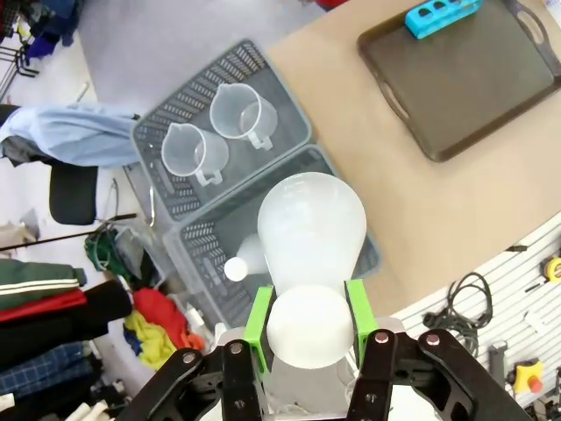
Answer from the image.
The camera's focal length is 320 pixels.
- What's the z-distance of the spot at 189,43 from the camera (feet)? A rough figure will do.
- 5ft
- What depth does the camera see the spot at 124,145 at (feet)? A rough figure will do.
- 5ft
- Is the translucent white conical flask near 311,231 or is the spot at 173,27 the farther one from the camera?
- the spot at 173,27
